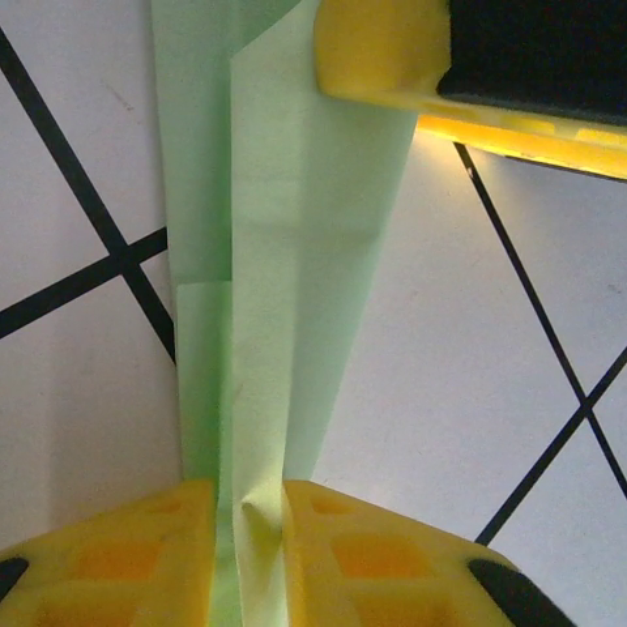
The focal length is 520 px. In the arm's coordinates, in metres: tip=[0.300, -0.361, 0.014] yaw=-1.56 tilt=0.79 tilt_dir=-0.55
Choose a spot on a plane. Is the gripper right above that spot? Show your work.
Plane: pixel (293, 261)
Where the gripper would land: (243, 503)
Error right in the picture ≈ 0.008 m
Error up in the picture ≈ 0.046 m
Picture right, in the arm's axes = (cos(yaw), sin(yaw)) = (cos(-1.56), sin(-1.56)) = (0.011, -1.000)
Picture up, in the arm's axes = (-sin(yaw), cos(yaw)) = (1.000, 0.011)
Move = error right · picture right + error up · picture up = 0.008 · (0.011, -1.000) + 0.046 · (1.000, 0.011) = (0.046, -0.007) m
Goal = tip + move = (0.300, -0.361) + (0.046, -0.007) = (0.346, -0.368) m
Distance to move = √(0.046² + (-0.007)²) = 0.047 m
Lined up (within 0.02 m)? 0.047 ≥ 0.02, so no
